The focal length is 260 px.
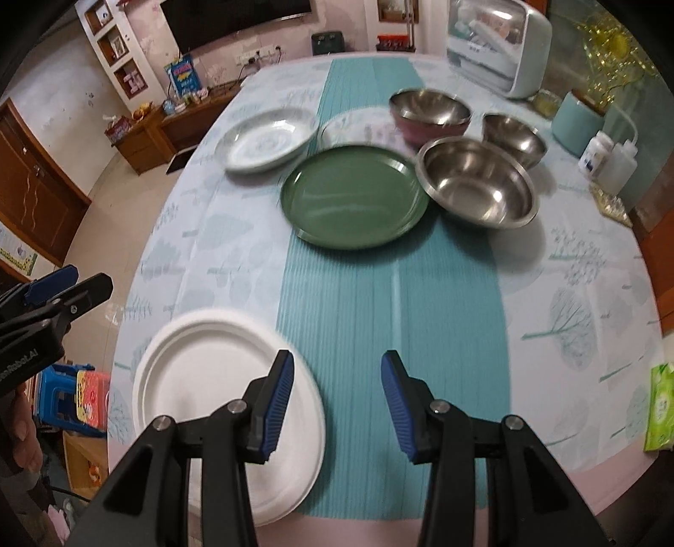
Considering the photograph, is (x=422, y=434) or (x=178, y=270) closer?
(x=422, y=434)

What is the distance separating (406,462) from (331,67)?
2.745 ft

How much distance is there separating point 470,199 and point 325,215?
0.184 meters

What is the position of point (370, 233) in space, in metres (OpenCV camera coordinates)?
(0.036, -0.044, 0.276)

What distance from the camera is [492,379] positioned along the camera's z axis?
0.642ft

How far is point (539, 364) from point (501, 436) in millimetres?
206

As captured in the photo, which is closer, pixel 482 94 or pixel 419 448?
pixel 419 448

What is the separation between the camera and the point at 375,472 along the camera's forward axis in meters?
0.174

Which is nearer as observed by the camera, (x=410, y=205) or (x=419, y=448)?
(x=419, y=448)

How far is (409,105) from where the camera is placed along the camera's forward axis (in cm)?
32.9

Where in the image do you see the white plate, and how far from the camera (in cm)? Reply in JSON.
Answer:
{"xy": [217, 379], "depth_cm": 22.7}

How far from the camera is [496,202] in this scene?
281 millimetres

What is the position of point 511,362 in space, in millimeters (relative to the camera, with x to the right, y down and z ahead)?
(169, 83, 199)

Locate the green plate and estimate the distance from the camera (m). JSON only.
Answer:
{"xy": [353, 196], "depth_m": 0.304}

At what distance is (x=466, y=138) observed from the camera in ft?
0.906

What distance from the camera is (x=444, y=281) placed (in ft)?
0.810

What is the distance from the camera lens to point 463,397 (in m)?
0.194

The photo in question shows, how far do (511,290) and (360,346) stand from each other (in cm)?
17.2

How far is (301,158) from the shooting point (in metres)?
0.361
